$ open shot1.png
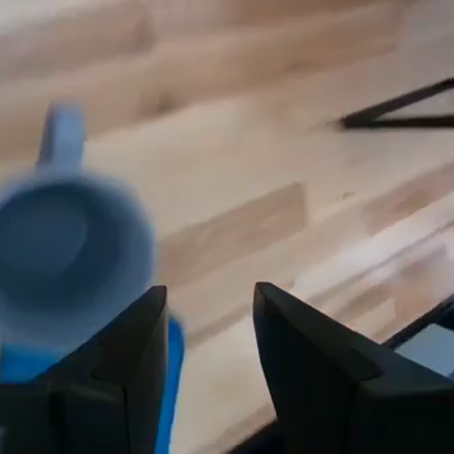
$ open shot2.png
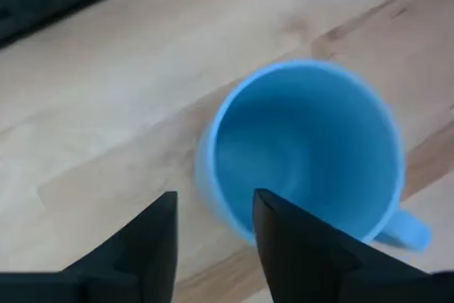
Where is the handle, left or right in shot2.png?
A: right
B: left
A
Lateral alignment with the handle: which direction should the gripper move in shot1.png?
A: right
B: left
B
